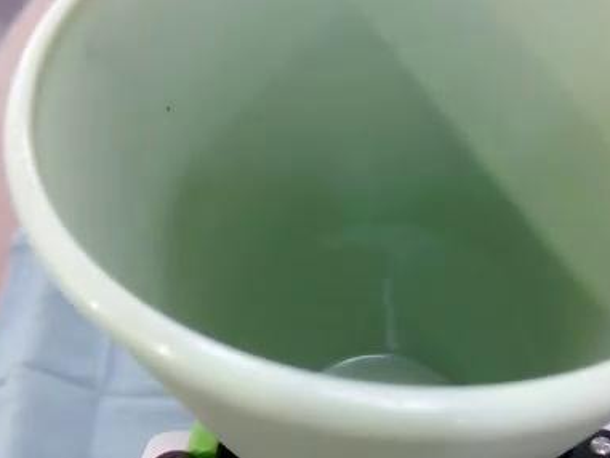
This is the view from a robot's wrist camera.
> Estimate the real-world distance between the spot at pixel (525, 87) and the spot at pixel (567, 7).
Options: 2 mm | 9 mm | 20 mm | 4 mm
20 mm
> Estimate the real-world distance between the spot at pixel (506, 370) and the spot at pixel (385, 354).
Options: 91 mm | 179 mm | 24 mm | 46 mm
46 mm
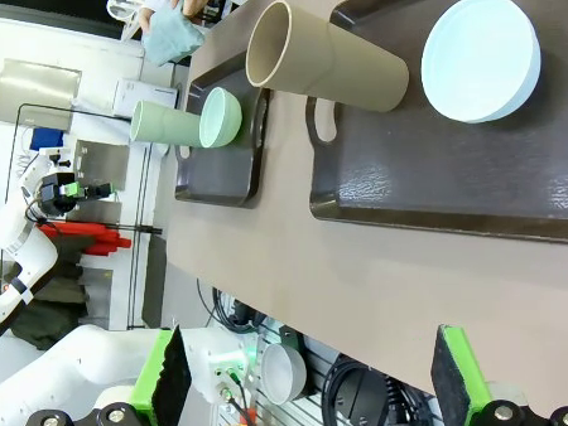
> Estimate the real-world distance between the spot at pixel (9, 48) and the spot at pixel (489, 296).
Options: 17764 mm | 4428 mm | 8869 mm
4428 mm
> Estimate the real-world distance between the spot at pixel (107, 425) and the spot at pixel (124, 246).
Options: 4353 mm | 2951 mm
4353 mm
